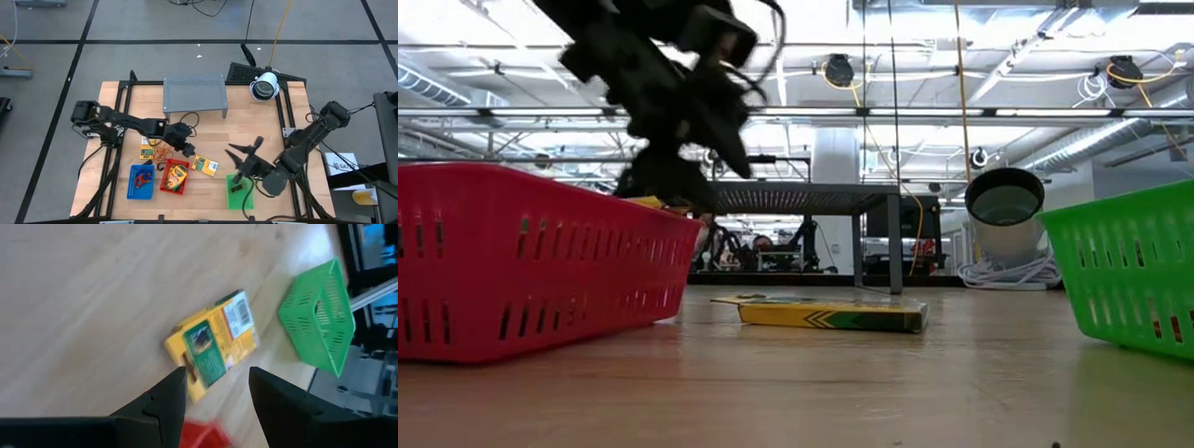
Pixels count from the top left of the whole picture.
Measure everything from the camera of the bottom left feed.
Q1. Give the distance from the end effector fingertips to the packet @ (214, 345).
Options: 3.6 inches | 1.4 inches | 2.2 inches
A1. 3.6 inches

